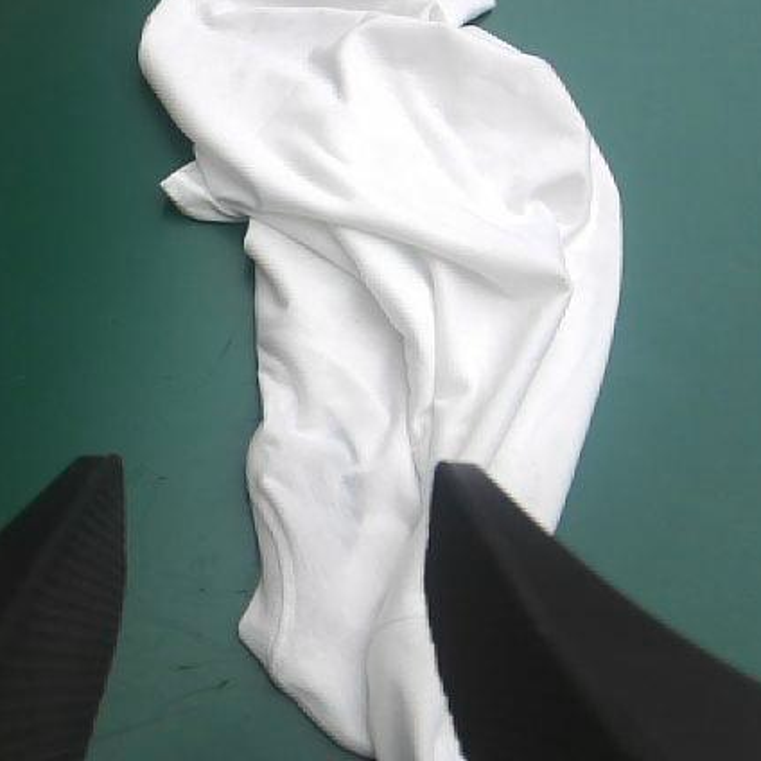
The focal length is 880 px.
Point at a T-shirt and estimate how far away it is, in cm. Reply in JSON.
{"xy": [413, 223], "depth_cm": 48.5}
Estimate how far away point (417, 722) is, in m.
0.378
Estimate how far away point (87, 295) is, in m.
0.504
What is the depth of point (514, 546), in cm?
9.4
